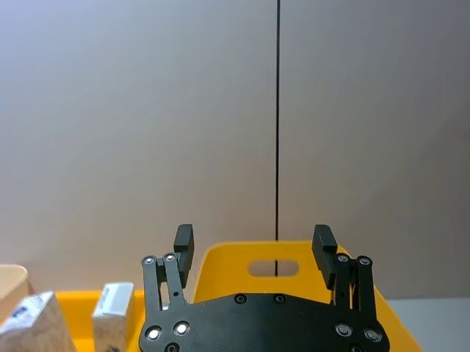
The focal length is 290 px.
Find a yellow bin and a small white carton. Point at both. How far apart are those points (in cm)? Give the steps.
Yellow bin: at (224, 275), depth ≈ 44.3 cm
Small white carton: at (113, 317), depth ≈ 30.9 cm
Difference in the image plane ≈ 11.4 cm
Depth difference = 44.3 - 30.9 = 13.4 cm
Total distance = √(difference in the image plane² + depth difference²) = √(11.4² + 13.4²) = 17.6 cm
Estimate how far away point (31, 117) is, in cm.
41.0
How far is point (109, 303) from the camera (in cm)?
32.5
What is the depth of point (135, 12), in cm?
38.0
